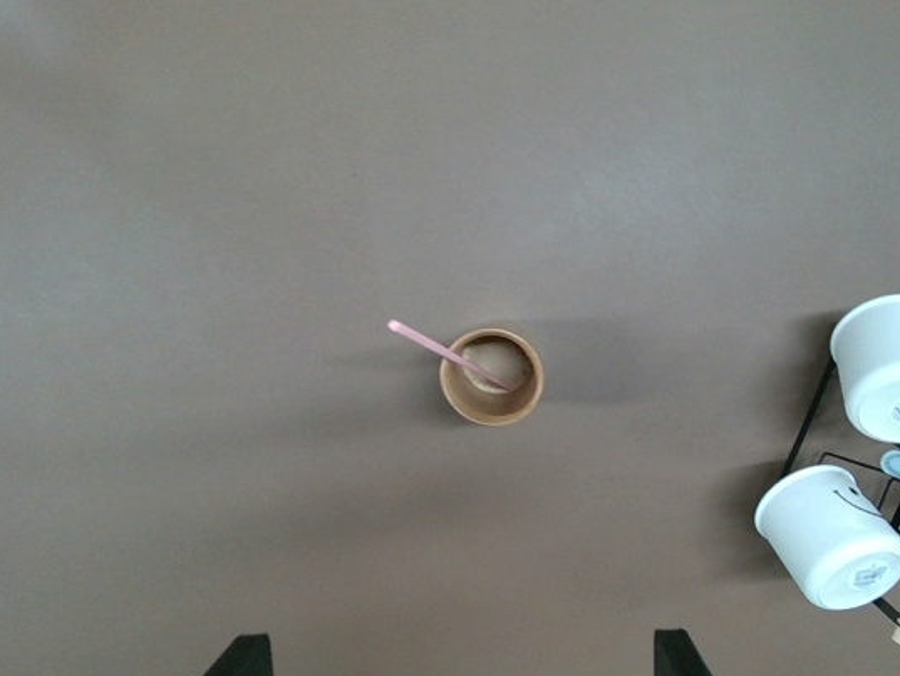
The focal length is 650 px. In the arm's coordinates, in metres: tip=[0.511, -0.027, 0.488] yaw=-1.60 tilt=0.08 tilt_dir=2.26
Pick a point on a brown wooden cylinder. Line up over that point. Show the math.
Brown wooden cylinder: pixel (491, 378)
Where the gripper would land: (519, 393)
Error right in the picture ≈ -0.027 m
Error up in the picture ≈ 0.010 m
Picture right, in the arm's axes = (cos(yaw), sin(yaw)) = (cos(-1.60), sin(-1.60)) = (-0.029, -1.000)
Picture up, in the arm's axes = (-sin(yaw), cos(yaw)) = (1.000, -0.029)
Move = error right * picture right + error up * picture up = -0.027 * (-0.029, -1.000) + 0.010 * (1.000, -0.029) = (0.011, 0.027) m
New position = tip + move = (0.511, -0.027) + (0.011, 0.027) = (0.522, 0.000) m
Length of the move = sqrt(0.011^2 + 0.027^2) = 0.029 m
Lined up already (within 0.02 m)? 0.029 >= 0.02, so no
